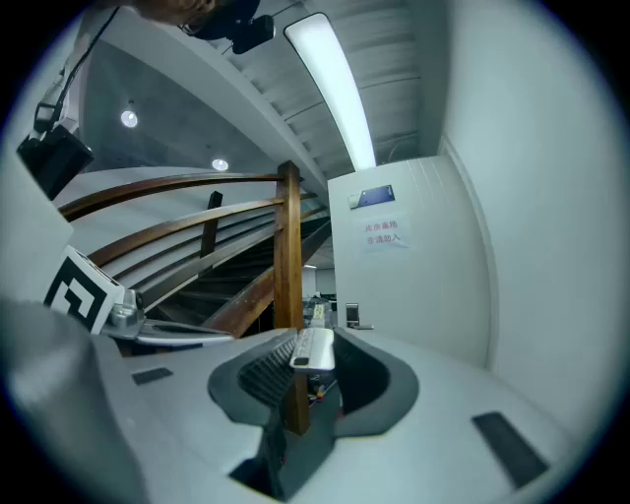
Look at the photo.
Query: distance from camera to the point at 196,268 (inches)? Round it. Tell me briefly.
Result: The camera sees the point at 196,268 at a depth of 20 inches.
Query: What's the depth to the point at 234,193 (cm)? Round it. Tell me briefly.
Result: The estimated depth of the point at 234,193 from the camera is 219 centimeters.
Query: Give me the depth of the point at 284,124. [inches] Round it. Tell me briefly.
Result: Looking through the camera, the point at 284,124 is about 39 inches away.
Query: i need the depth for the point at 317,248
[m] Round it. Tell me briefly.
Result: Along the camera's viewing axis, the point at 317,248 is 1.79 meters out.
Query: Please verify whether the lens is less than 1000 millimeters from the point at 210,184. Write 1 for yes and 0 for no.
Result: 1
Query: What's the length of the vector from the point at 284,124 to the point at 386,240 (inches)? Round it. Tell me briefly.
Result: The Euclidean distance from the point at 284,124 to the point at 386,240 measures 47 inches.
